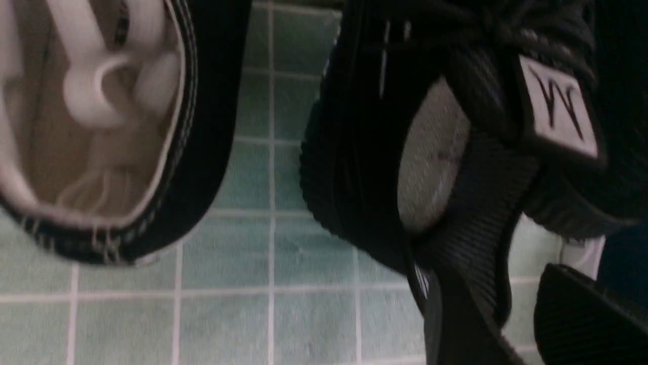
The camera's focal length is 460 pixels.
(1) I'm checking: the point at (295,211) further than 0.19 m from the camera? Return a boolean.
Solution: True
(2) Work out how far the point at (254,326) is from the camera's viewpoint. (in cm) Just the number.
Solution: 24.9
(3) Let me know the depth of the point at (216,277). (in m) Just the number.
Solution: 0.248
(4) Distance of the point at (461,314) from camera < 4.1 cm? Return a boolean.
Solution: False
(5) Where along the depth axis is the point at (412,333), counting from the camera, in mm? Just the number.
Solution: 272
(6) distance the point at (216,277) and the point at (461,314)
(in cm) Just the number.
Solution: 18.0
